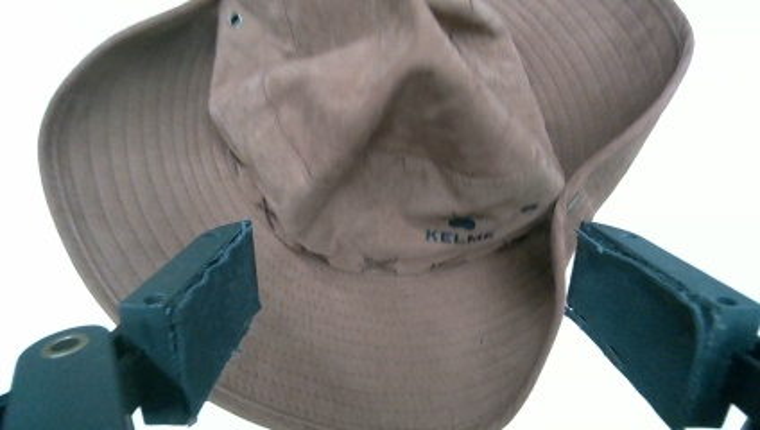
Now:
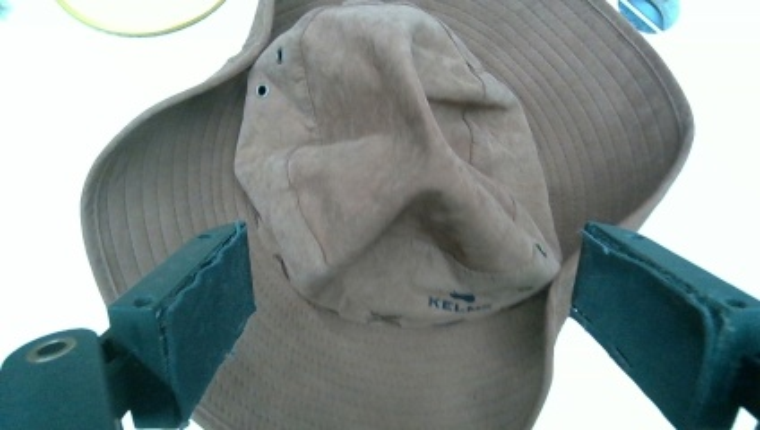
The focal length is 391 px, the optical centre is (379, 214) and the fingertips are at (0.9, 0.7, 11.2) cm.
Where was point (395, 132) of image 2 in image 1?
[378, 28]
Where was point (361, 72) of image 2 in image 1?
out of view
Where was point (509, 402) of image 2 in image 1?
[519, 342]
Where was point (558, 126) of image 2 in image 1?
[548, 60]
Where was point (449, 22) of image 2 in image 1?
out of view
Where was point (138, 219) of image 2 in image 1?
[105, 167]
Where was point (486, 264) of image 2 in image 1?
[487, 166]
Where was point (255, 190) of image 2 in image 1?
[231, 122]
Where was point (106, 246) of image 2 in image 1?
[69, 194]
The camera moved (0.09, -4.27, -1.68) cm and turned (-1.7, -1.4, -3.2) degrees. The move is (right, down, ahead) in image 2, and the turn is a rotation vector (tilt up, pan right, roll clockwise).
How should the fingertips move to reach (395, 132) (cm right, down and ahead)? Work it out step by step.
In image 1: (378, 28)
Lens distortion: small
Corrected for the turn = (378, 28) rotated by (1.7, 1.4, 3.2) degrees = (398, 14)
Shift in y = 14 - 132 = -118 px
Pixels from centre = 14 - 214 = -200 px
Depth = (focal length * move down - pixels from centre * move ahead) / shift = (391 * (-4.27) - (-200) * (-1.68)) / (-118) = (-1669.57 - 336) / (-118) = -2005.57 / (-118) = 17.0 cm
Right of the camera = (x - centre x) * depth / focal length = (395 - 379) * 17.0 / 391 = 0.7 cm
Down from the camera = (y - centre y) * depth / focal length = (132 - 214) * 17.0 / 391 = -3.6 cm
Offset = (right, down, depth) - fingertips = (0.7, -3.6, 17.0) - (0.9, 0.7, 11.2) = (-0.2, -4.3, 5.8) cm
Between the fingers? no
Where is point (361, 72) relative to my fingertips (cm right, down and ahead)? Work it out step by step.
In image 1: out of view, so can't triangulate
Estimated depth ≈ 17.5 cm
Right of the camera = (x - centre x) * depth / focal length = (361 - 379) * 17.5 / 391 = -0.8 cm
Down from the camera = (y - centre y) * depth / focal length = (72 - 214) * 17.5 / 391 = -6.4 cm
Offset = (right, down, depth) - fingertips = (-0.8, -6.4, 17.5) - (0.9, 0.7, 11.2) = (-1.7, -7.1, 6.3) cm
Between the fingers? no
